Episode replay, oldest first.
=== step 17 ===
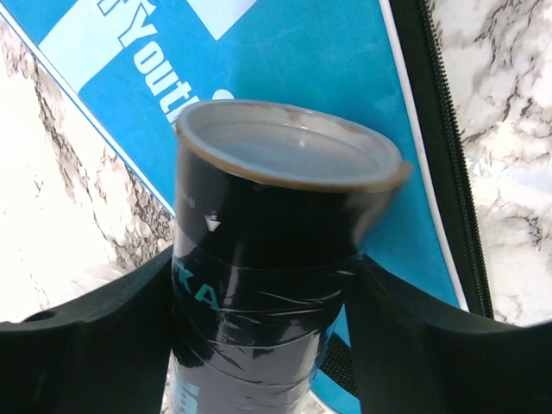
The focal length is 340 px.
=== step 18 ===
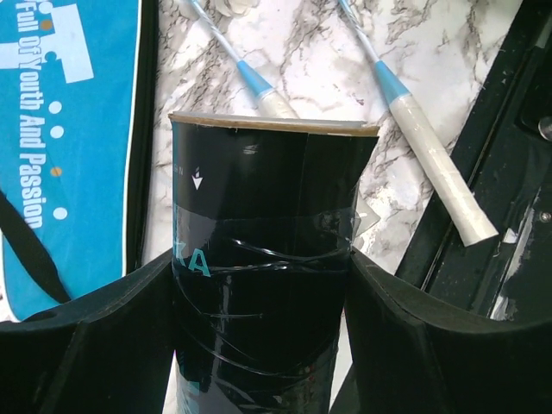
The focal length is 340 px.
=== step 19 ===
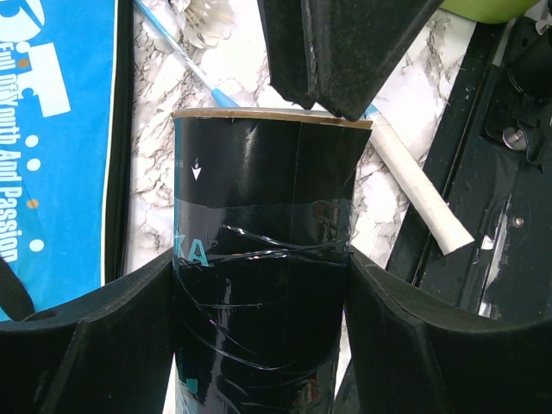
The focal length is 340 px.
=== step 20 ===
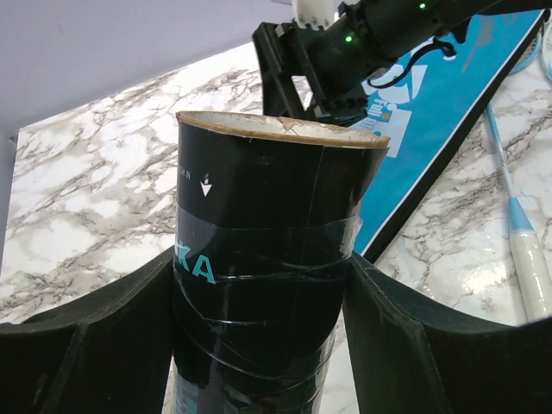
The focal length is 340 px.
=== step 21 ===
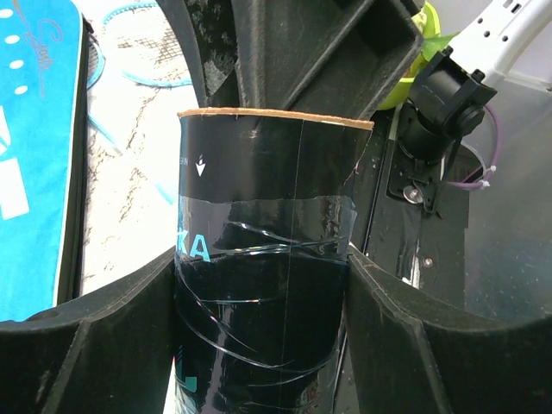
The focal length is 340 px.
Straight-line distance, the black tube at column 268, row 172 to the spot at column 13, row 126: 473 mm.
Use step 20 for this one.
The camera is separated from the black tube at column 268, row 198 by 94 mm.
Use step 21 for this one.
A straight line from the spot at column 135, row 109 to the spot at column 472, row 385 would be 529 mm long.
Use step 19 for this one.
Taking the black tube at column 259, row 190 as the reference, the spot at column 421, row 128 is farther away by 285 mm.
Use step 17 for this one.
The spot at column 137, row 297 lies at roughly 97 mm from the camera.
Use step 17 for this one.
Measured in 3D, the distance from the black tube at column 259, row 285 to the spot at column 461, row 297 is 98 mm.
